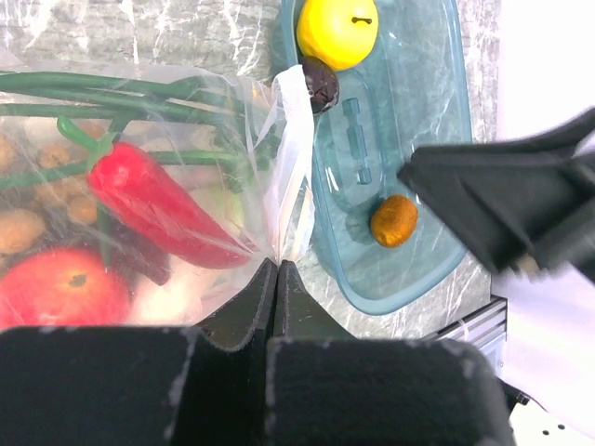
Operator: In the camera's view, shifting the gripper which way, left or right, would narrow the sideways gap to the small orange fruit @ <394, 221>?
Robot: right
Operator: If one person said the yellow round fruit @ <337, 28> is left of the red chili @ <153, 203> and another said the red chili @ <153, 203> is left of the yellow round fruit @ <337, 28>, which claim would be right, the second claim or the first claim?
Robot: the second claim
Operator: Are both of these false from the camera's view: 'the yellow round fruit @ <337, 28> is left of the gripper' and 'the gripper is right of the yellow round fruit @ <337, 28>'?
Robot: yes
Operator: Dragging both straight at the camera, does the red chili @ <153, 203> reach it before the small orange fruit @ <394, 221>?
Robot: yes
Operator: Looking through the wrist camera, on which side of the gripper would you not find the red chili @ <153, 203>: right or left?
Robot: right
